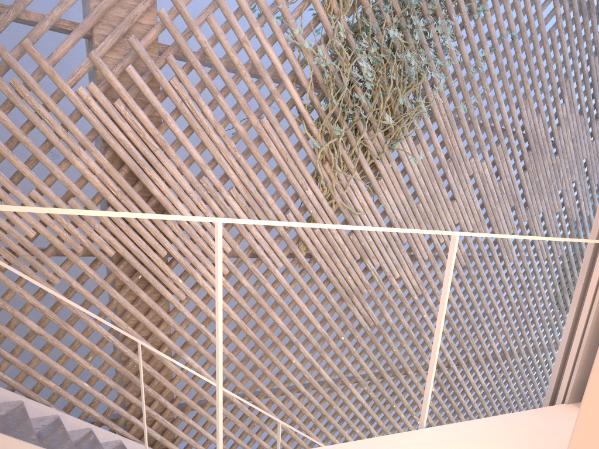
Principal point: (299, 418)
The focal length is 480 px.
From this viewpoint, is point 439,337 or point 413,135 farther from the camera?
point 413,135

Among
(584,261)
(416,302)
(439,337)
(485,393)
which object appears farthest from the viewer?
(485,393)

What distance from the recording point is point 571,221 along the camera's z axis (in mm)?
3720

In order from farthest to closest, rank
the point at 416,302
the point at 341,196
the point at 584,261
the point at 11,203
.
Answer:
the point at 416,302 → the point at 341,196 → the point at 11,203 → the point at 584,261

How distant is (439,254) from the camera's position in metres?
3.07

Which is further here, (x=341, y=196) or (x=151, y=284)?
(x=341, y=196)

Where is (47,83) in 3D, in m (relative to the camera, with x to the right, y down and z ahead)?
(-1.51, -2.01, 2.89)

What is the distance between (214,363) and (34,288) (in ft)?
5.55

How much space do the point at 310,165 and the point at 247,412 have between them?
2297mm

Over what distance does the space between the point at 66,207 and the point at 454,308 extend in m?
2.46

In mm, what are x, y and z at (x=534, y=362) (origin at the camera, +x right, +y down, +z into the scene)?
(2033, -482, 4156)

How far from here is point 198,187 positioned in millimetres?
2100

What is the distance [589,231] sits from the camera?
13.2 ft

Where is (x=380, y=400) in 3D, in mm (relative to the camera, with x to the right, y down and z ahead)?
(560, -123, 3324)

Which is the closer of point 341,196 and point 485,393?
point 341,196

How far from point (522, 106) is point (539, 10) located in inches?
18.7

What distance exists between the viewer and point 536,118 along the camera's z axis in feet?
10.2

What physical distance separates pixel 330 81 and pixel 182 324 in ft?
4.32

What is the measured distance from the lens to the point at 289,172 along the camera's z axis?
2.30m

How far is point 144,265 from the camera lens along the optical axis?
2.15 meters

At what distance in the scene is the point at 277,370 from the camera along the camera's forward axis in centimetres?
436

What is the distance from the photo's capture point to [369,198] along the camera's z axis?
261 centimetres

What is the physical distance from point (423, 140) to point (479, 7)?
69 centimetres
